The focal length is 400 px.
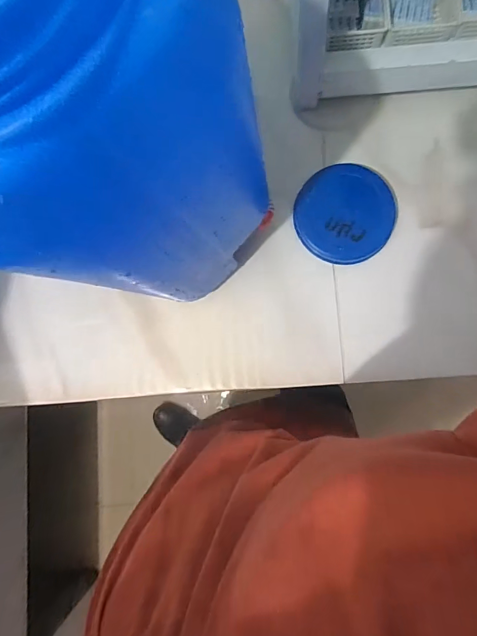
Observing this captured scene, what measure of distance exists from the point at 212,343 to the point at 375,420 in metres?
0.520

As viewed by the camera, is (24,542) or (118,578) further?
(24,542)

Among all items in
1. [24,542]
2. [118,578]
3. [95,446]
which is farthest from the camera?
[95,446]

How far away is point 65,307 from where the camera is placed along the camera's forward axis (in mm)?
540

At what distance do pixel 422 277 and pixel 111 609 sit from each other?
44.9 centimetres

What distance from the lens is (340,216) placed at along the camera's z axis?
458mm

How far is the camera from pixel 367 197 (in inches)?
17.68

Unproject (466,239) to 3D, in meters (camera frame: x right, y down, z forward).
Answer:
(0.279, -0.097, 0.454)

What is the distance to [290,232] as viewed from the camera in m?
0.488

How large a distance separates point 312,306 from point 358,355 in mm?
82

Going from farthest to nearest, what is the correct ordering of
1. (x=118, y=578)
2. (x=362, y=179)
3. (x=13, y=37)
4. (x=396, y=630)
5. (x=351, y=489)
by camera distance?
(x=362, y=179)
(x=118, y=578)
(x=351, y=489)
(x=396, y=630)
(x=13, y=37)

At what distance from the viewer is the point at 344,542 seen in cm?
24.1

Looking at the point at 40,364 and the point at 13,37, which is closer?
the point at 13,37

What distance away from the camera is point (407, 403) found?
0.826m

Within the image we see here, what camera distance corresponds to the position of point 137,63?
12.8 cm

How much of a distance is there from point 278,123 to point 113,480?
4.047ft

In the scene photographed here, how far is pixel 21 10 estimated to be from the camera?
9.3 centimetres

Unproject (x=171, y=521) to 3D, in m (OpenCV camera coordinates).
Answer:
(-0.058, 0.184, 0.402)

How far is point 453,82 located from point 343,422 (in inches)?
18.89

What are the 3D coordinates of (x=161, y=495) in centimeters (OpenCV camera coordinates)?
(-7.5, 17.7, 44.5)

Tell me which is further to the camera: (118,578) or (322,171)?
(322,171)

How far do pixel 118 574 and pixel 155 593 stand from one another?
0.197 ft

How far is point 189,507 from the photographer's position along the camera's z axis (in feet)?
1.341
